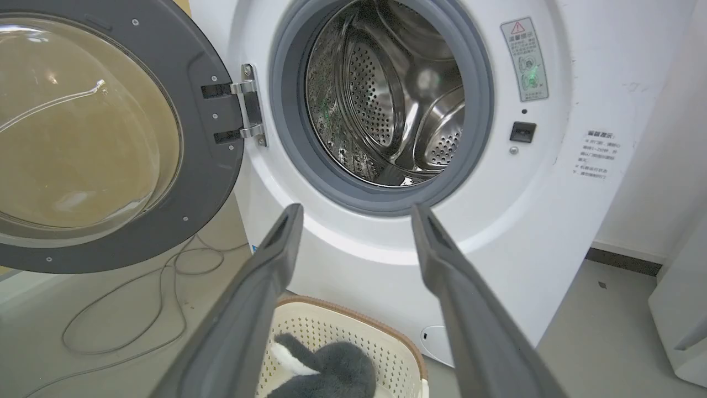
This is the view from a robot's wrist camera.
Query: closest to cam between point (585, 155) and point (309, 317)?
(a) point (309, 317) (b) point (585, 155)
Result: (b)
Query: Is point (187, 160) more remote from the camera than point (346, 261)?
(a) No (b) Yes
Result: (a)
Query: How far away from the viewer does point (489, 97) sit?
(a) 297 mm (b) 625 mm
Result: (a)
